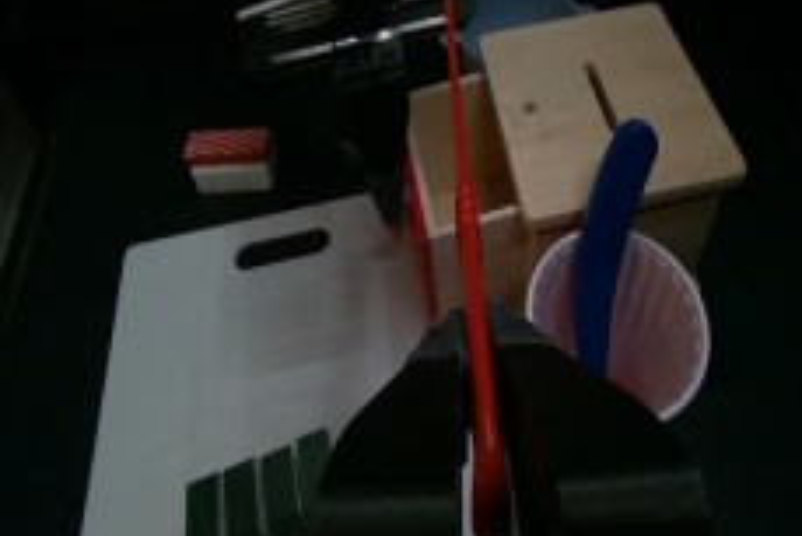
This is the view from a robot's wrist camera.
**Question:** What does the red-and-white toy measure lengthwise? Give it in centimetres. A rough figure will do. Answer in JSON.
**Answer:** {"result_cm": 7}

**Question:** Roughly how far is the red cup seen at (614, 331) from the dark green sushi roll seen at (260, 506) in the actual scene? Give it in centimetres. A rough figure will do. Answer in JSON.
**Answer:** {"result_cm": 24}

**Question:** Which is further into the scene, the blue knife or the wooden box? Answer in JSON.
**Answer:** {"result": "wooden box"}

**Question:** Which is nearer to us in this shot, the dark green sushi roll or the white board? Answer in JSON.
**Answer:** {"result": "dark green sushi roll"}

